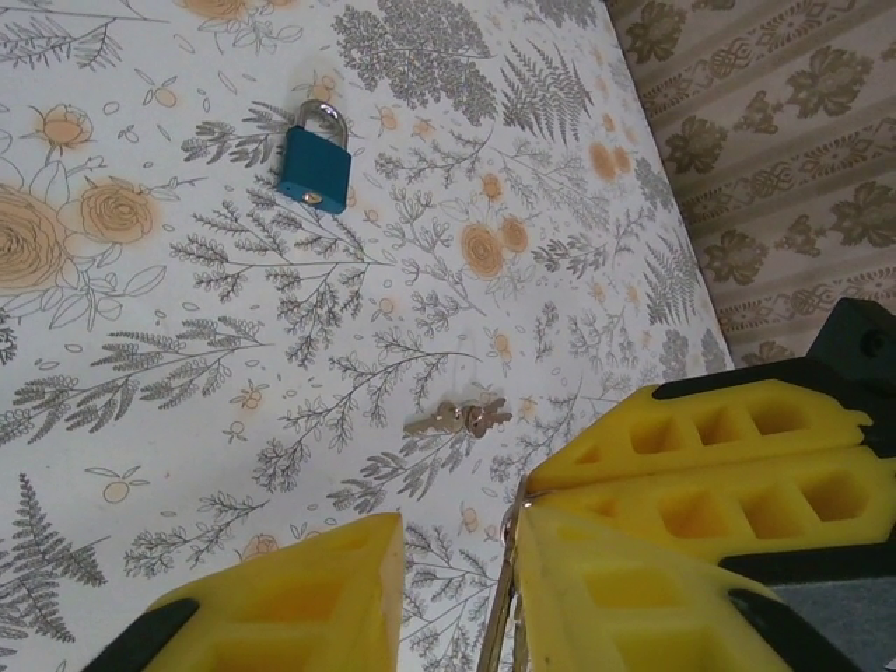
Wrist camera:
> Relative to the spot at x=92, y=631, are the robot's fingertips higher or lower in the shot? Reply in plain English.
In the shot, the robot's fingertips appear higher than the spot at x=92, y=631.
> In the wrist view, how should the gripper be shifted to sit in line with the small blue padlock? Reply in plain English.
In the wrist camera view, aligning the jaws with the small blue padlock takes a move of 75 mm left and 30 mm up.
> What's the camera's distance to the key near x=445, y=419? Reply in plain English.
From the lens, the key near x=445, y=419 is about 324 mm away.
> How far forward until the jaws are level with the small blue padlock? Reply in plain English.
Moving straight along its axis, the tool tip reaches the level of the small blue padlock after 229 mm.
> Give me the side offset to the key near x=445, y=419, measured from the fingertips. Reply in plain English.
With respect to the gripper tips, the lateral displacement of the key near x=445, y=419 is 7 mm left.
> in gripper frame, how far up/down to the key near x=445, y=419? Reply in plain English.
In the end effector's frame, the vertical correction needed to align with the key near x=445, y=419 is 114 mm down.
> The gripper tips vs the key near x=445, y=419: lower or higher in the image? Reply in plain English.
In the image, the gripper tips appear lower than the key near x=445, y=419.
